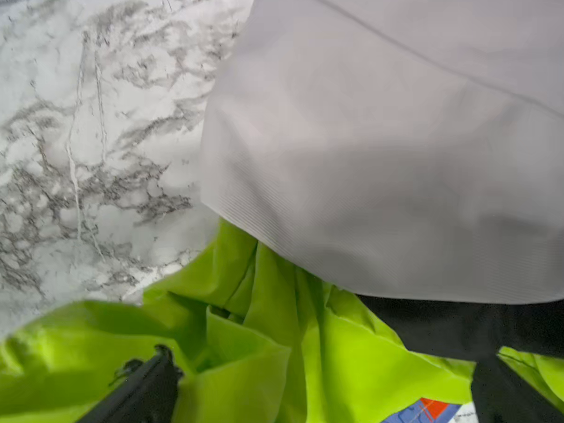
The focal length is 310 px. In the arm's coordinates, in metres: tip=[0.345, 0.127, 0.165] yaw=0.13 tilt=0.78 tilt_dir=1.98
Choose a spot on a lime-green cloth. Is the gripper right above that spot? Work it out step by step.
Lime-green cloth: pixel (296, 388)
Spot straight below the gripper: (363, 335)
Offset right in the picture ≈ -0.023 m
Offset up in the picture ≈ -0.015 m
Picture right, in the arm's axes = (cos(yaw), sin(yaw)) = (cos(0.13), sin(0.13)) = (0.992, 0.130)
Picture up, in the arm's axes = (-sin(yaw), cos(yaw)) = (-0.130, 0.992)
Move = offset right × picture right + offset up × picture up = -0.023 × (0.992, 0.130) + (-0.015) × (-0.130, 0.992) = (-0.021, -0.018) m
Target = tip + move = (0.345, 0.127) + (-0.021, -0.018) = (0.324, 0.109) m
Length of the move = √((-0.021)² + (-0.018)²) = 0.028 m
Lined up (within 0.02 m)? 0.028 ≥ 0.02, so no
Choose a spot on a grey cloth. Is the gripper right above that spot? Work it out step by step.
Grey cloth: pixel (489, 105)
Spot straight below the gripper: (363, 335)
Offset right in the picture ≈ 0.061 m
Offset up in the picture ≈ 0.086 m
Picture right, in the arm's axes = (cos(yaw), sin(yaw)) = (cos(0.13), sin(0.13)) = (0.992, 0.130)
Picture up, in the arm's axes = (-sin(yaw), cos(yaw)) = (-0.130, 0.992)
Move = offset right × picture right + offset up × picture up = 0.061 × (0.992, 0.130) + 0.086 × (-0.130, 0.992) = (0.049, 0.093) m
Target = tip + move = (0.345, 0.127) + (0.049, 0.093) = (0.394, 0.220) m
Length of the move = √(0.049² + 0.093²) = 0.105 m
Lined up (within 0.02 m)? 0.105 ≥ 0.02, so no
